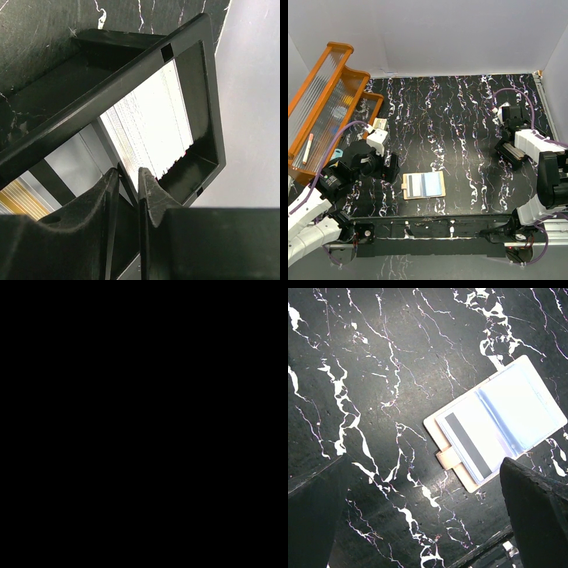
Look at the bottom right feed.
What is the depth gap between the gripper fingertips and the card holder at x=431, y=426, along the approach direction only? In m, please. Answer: 0.114 metres
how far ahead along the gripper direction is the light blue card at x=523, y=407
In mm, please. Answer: 139 millimetres
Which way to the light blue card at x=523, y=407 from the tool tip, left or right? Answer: right
